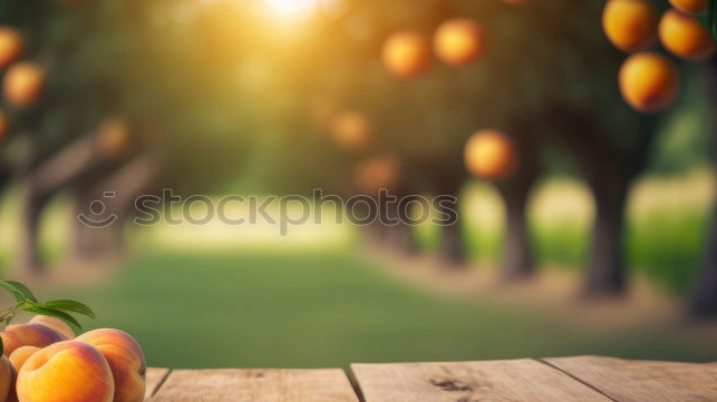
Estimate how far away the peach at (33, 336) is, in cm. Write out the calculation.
Opposite edges: (4, 352), (66, 337)
Real size ≈ 16.0 cm
Size in the image = √((66 − 4)² + (352 − 337)²) = 64 px
Focal length ≈ 920 px
Depth = focal length × real size ÷ size in the image = 920 × 16.0 ÷ 64 = 230.0 cm
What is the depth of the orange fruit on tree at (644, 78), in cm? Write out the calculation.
Opposite edges: (648, 51), (648, 113)
Real size ≈ 25.2 cm
Size in the image = 113 − 51 = 62 px
Depth = focal length × real size ÷ size in the image = 920 × 25.2 ÷ 62 = 373.9 cm
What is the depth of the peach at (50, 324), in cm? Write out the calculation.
Opposite edges: (32, 317), (75, 335)
Real size ≈ 12.4 cm
Size in the image = √((75 − 32)² + (335 − 317)²) = 47 px
Depth = focal length × real size ÷ size in the image = 920 × 12.4 ÷ 47 = 242.7 cm
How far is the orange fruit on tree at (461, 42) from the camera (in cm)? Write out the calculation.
Opposite edges: (432, 42), (483, 42)
Real size ≈ 31.1 cm
Size in the image = 483 − 432 = 51 px
Depth = focal length × real size ÷ size in the image = 920 × 31.1 ÷ 51 = 561.0 cm
